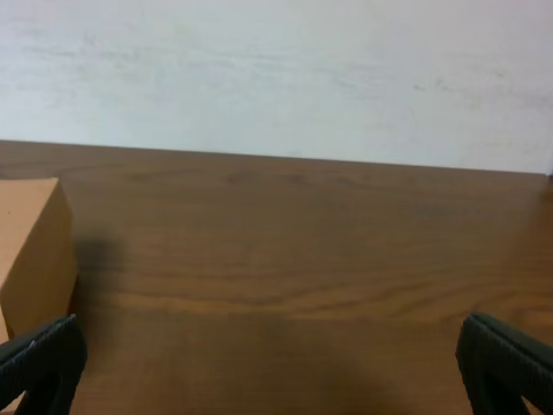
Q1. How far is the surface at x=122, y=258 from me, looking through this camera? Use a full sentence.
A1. The camera is separated from the surface at x=122, y=258 by 36.4 cm.

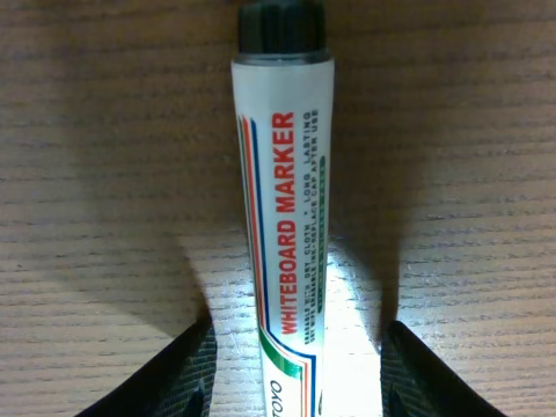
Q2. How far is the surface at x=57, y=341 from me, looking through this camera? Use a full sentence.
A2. The camera is separated from the surface at x=57, y=341 by 9.5 cm.

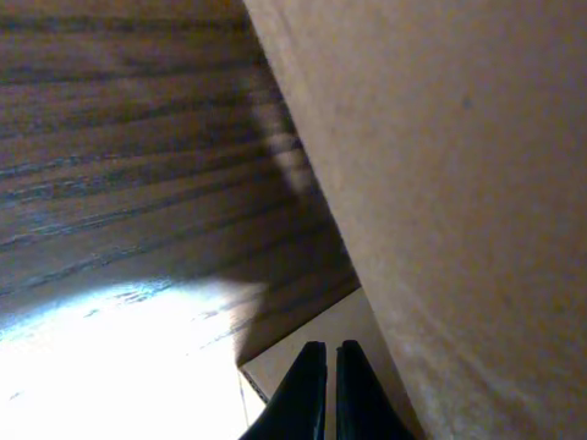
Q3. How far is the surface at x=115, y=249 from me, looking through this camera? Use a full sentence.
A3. The camera is separated from the surface at x=115, y=249 by 7.6 cm.

